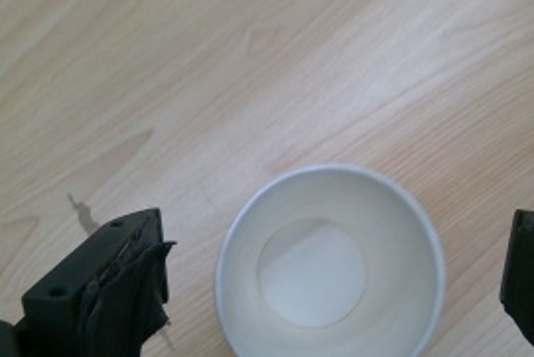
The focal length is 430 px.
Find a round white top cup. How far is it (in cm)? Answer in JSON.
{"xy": [330, 267], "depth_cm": 21.2}
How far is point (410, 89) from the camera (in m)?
0.221
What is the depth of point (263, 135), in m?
0.218
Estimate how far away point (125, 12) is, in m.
0.222
